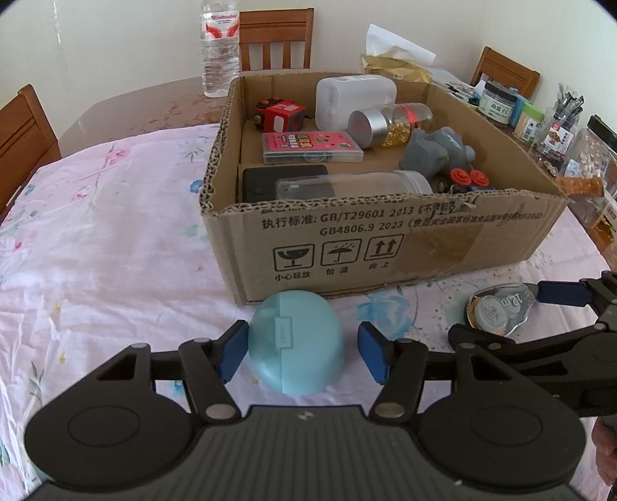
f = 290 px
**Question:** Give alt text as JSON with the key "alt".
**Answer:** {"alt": "A black gripper around a light blue rounded object on a floral tablecloth, in front of an open cardboard box of small items."}

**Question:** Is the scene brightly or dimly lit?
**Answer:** Brightly lit

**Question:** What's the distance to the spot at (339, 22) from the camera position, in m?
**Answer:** roughly 0.901 m

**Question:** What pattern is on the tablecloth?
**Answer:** It has a scattered floral pattern on a pale background.

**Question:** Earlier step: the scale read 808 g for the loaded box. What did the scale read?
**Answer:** 808 g

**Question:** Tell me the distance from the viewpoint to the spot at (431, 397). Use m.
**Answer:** roughly 0.135 m

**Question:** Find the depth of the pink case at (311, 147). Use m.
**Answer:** roughly 0.237 m

